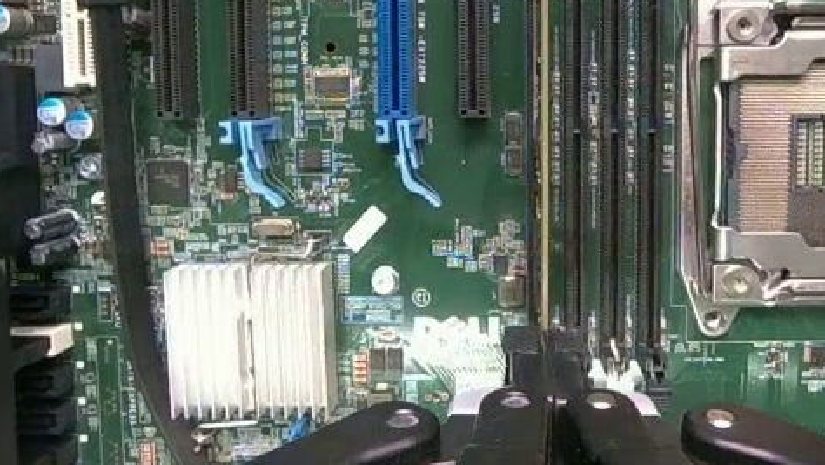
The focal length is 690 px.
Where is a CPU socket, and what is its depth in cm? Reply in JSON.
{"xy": [817, 105], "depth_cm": 18.7}
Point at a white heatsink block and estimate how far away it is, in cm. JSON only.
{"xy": [249, 323], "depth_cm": 18.6}
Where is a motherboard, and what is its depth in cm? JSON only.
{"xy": [542, 18], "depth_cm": 18.5}
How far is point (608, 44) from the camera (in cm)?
18.7
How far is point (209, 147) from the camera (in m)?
0.193
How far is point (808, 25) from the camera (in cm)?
18.5
